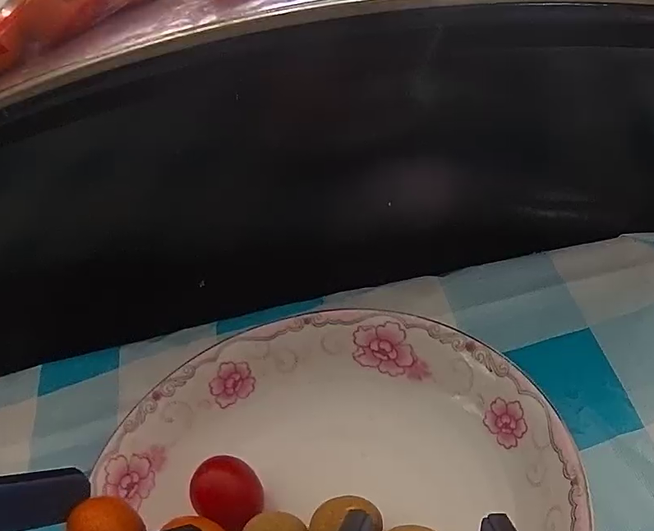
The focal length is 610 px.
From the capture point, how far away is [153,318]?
1.056 feet

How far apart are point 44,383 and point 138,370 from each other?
0.206 feet

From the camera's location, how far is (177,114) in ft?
0.822

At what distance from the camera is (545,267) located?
283 mm

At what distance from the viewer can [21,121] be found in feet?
0.818

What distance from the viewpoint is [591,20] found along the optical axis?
0.211 metres

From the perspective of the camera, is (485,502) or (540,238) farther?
(540,238)

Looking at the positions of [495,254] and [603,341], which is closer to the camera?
[603,341]

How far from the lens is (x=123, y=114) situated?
24.9 centimetres

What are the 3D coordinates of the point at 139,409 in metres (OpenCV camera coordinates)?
(-0.077, 0.055, 0.235)

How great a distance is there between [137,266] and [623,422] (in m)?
0.236

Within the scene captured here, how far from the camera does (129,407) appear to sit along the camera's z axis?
11.11 inches

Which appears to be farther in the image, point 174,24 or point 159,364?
point 159,364

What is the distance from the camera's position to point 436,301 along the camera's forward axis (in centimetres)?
28.2

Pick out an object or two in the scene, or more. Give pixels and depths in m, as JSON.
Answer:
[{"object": "plate", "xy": [532, 462], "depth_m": 0.187}]

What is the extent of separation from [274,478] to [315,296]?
0.109m

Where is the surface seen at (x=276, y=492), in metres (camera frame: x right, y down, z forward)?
(-0.021, 0.084, 0.221)

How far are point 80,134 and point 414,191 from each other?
15.2 cm
